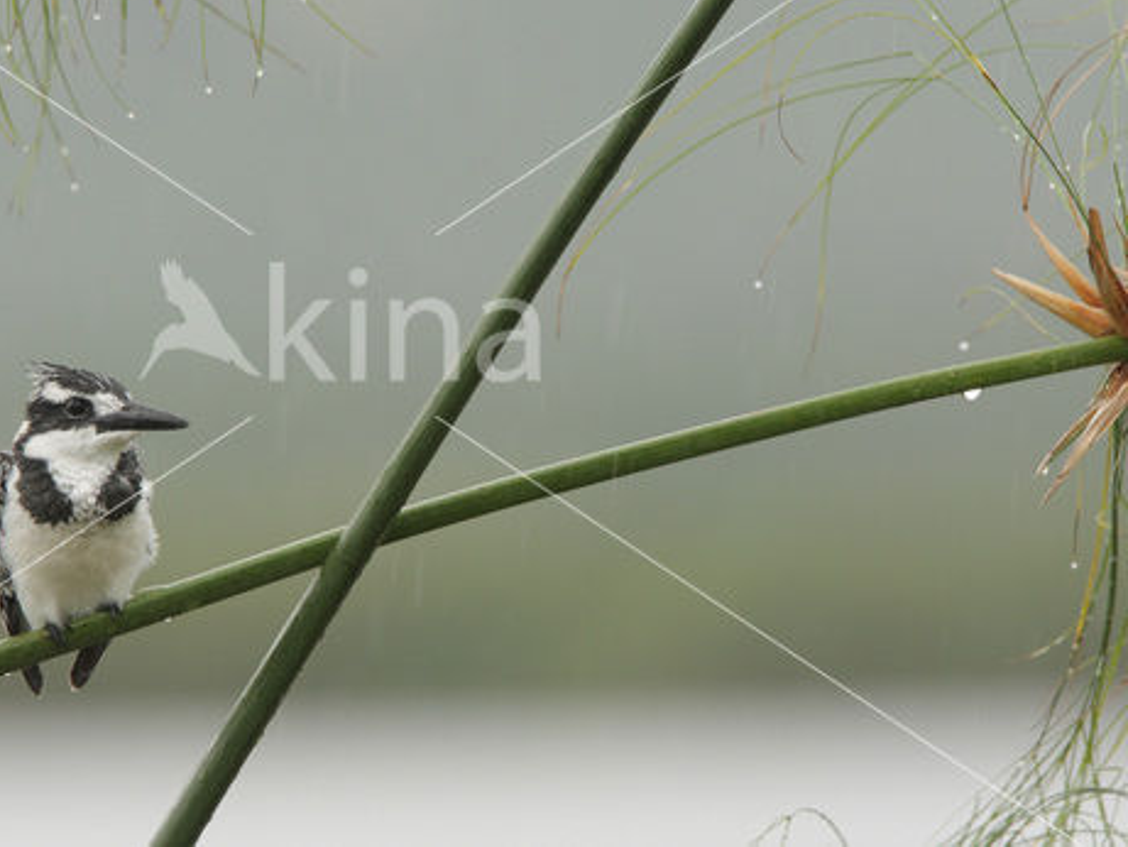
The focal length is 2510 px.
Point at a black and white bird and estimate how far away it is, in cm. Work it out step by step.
Location: (67, 510)
Edges: (35, 691), (91, 373)
Size in the image = √((91 - 35)² + (691 - 373)²) = 323 px
True size ≈ 18.0 cm
Distance from the camera = focal length · true size / size in the image = 2510 · 18.0 / 323 = 139.9 cm
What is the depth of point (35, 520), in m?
1.42
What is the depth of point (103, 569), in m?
1.39
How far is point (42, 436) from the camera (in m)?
1.40
